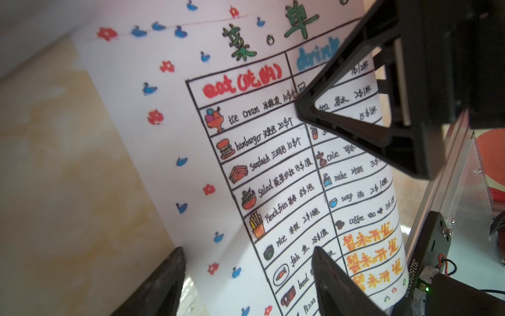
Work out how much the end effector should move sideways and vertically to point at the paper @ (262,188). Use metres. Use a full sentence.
Lining up the fingers on the paper means moving them 0.009 m right and 0.014 m up.
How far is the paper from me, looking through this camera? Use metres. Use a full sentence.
The range from the camera to the paper is 0.121 m.
